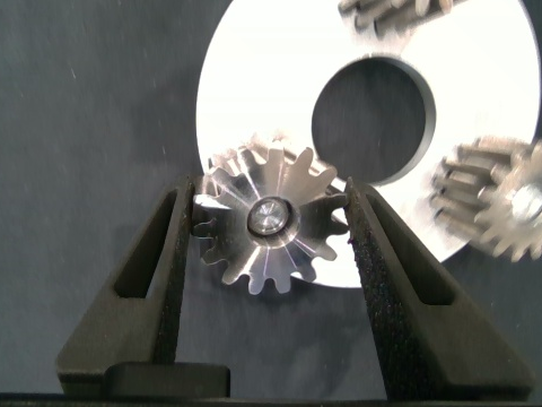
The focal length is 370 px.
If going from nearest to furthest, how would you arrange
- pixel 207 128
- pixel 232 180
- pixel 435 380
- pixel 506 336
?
pixel 435 380 → pixel 232 180 → pixel 207 128 → pixel 506 336

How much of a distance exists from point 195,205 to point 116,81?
0.058m

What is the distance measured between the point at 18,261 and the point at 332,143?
5.25 inches

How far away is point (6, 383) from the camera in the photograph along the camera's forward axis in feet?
0.479

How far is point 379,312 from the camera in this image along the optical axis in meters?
0.094

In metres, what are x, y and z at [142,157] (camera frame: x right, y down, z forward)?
(-0.049, -0.018, 0.137)

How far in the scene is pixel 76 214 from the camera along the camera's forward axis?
136 millimetres

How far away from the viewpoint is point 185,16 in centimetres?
12.8

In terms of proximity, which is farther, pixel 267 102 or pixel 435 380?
pixel 267 102

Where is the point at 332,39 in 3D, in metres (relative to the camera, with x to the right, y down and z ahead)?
(0.021, -0.058, 0.132)

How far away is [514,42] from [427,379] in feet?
0.441

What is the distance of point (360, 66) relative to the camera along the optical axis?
0.474 ft

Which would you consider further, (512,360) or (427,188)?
(427,188)

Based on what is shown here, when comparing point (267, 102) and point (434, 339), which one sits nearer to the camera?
point (434, 339)

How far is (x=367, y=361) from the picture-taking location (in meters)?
0.178

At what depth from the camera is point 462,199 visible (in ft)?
0.469

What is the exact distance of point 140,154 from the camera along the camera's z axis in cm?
13.6

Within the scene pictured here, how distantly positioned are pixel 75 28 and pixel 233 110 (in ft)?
0.203

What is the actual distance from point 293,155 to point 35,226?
0.103 meters

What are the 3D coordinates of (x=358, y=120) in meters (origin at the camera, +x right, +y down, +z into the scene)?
(0.034, -0.033, 0.149)

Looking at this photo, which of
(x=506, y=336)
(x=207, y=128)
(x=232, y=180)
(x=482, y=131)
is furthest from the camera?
(x=506, y=336)

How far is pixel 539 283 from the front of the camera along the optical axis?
18.7cm

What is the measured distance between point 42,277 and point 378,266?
128 mm
